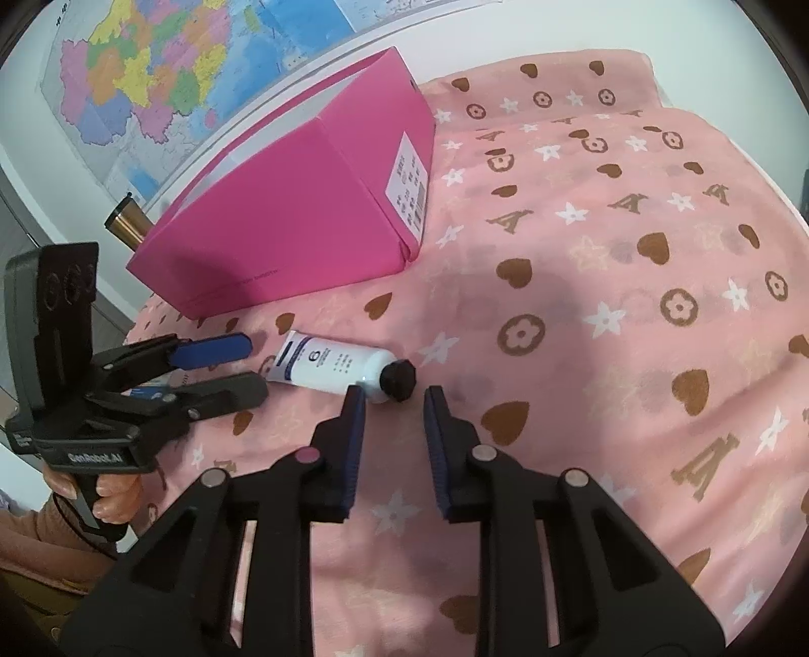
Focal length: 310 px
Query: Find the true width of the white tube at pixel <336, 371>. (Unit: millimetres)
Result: I'd put it at 25 mm.
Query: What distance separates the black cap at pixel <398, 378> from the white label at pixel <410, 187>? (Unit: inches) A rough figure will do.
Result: They're about 5 in apart.
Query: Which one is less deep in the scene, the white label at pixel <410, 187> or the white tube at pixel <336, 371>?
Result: The closer one is the white tube.
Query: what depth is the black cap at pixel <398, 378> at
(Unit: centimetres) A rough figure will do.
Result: Roughly 12 cm from the viewpoint.
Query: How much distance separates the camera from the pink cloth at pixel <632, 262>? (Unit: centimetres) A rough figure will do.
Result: That's 12 cm.
